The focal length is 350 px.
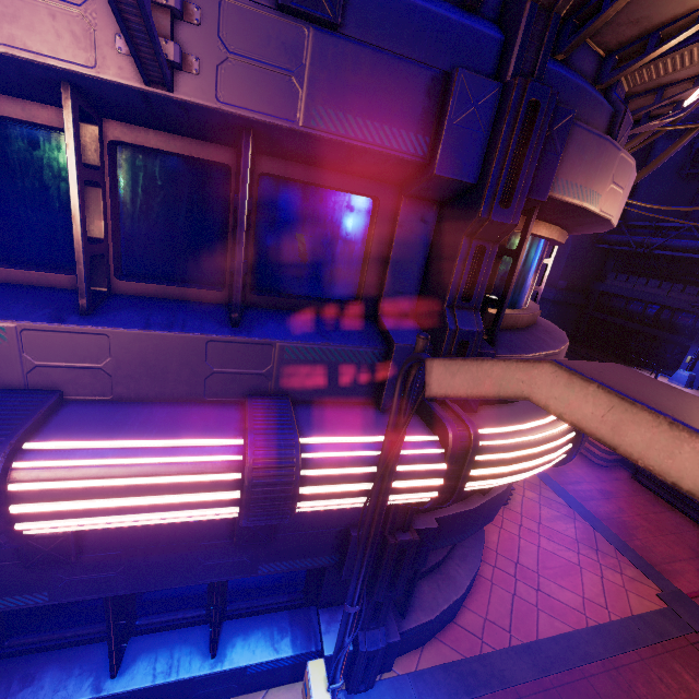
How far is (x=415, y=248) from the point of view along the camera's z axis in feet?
12.1

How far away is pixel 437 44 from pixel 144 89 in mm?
2148

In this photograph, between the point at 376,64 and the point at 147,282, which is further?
the point at 147,282

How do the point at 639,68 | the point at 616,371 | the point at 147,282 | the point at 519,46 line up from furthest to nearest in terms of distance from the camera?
the point at 639,68
the point at 147,282
the point at 519,46
the point at 616,371

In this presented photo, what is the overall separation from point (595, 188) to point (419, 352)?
3.02m

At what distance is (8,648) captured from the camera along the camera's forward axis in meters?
4.28

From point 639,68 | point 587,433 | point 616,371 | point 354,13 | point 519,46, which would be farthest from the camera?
point 639,68

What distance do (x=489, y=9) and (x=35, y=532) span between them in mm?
5209

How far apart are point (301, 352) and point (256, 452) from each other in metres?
1.04

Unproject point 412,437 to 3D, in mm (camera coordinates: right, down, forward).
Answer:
(581, 814, 3234)

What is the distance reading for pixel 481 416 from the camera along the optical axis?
3926mm

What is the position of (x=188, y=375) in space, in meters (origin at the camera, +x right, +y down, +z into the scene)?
(-1.42, 0.23, 3.09)

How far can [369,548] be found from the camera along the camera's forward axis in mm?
2965

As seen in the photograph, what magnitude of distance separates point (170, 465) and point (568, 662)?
25.5ft

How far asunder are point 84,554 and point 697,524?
14.9 metres

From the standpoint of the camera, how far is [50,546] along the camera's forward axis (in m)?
3.20

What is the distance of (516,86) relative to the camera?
8.75 feet

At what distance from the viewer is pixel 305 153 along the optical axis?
2996 millimetres

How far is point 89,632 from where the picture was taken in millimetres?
4566

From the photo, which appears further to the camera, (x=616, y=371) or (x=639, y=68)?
(x=639, y=68)

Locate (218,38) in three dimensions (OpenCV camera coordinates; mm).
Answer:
(-869, -2068, 2326)

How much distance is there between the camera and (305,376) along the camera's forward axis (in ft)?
11.2

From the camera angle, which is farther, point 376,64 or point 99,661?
point 99,661
